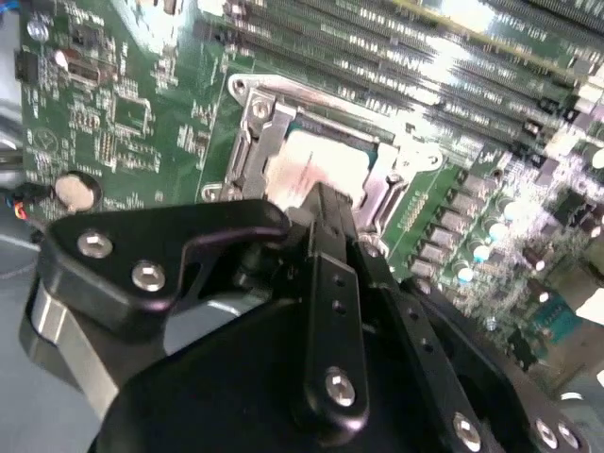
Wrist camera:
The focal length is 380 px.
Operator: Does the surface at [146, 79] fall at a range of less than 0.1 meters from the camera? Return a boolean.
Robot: false
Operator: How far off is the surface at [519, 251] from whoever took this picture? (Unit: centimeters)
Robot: Maybe 19.8 centimeters.
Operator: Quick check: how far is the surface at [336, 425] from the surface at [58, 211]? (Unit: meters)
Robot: It's about 0.207 meters.
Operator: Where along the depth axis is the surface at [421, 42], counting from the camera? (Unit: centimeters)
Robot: I'd say 15.1 centimeters.
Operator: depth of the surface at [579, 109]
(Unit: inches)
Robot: It's roughly 5.7 inches from the lens.
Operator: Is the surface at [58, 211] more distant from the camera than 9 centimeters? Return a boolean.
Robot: true
